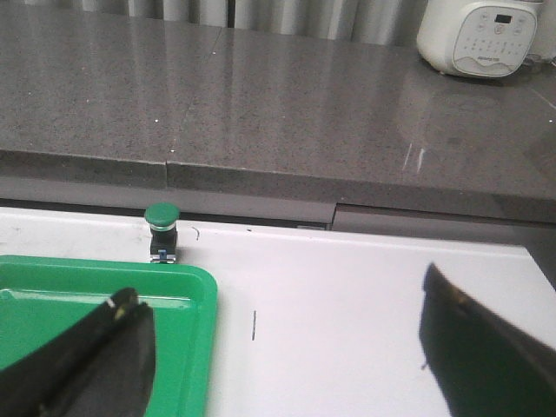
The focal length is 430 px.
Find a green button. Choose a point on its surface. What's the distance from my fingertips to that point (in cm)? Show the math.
Where the fingertips would meet: pixel (286, 315), depth ~ 11.7 cm
Green button: pixel (161, 215), depth ~ 48.1 cm
Forward = object depth - fingertip depth = 48.1 - 11.7 = 36.4 cm
Right of the fingertips ~ -13.1 cm
Down from the fingertips ~ -1.3 cm
Distance = sqrt(forward**2 + right**2 + down**2) = sqrt(36.4**2 + (-13.1)**2 + (-1.3)**2) = 38.7 cm
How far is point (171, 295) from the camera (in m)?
0.48
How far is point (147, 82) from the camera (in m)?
0.72
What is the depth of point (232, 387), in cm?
40.7
